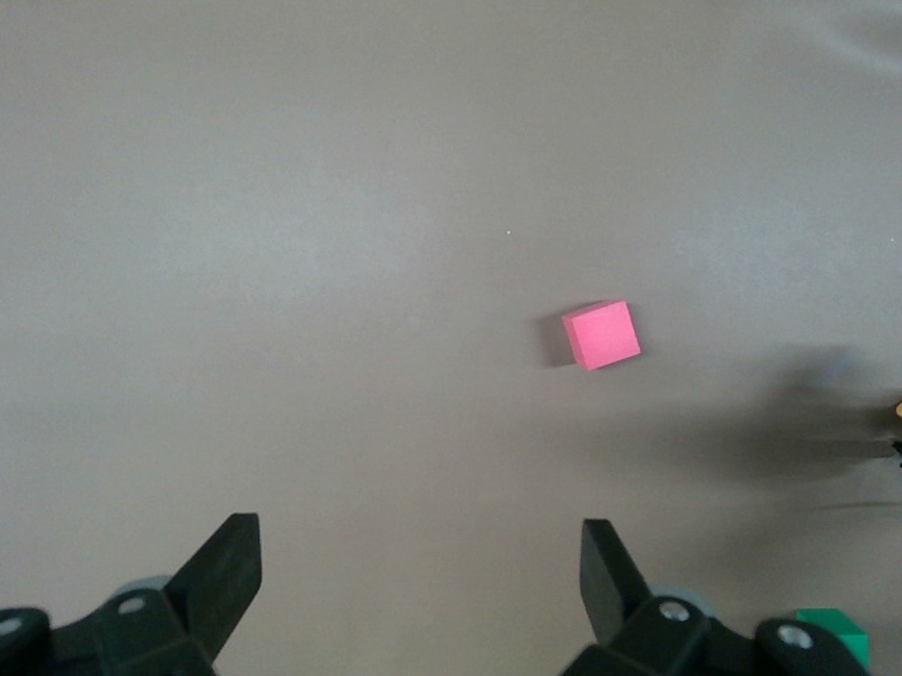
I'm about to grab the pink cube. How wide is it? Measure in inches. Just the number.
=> 2.6
